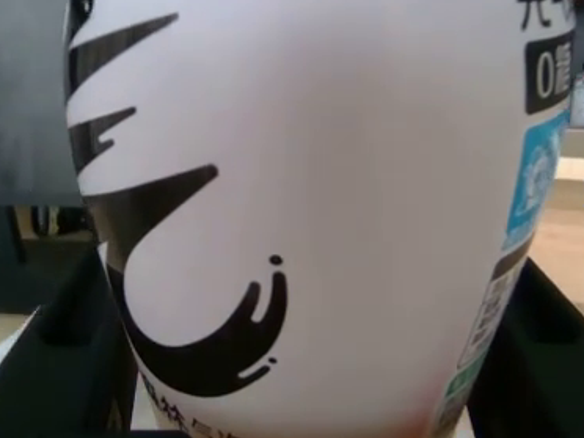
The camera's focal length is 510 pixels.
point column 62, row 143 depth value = 54 cm.
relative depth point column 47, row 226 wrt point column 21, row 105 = 16 cm.
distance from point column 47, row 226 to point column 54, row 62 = 26 cm.
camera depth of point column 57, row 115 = 54 cm.
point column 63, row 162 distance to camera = 54 cm.
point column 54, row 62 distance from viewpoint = 53 cm.
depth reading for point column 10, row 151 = 55 cm.
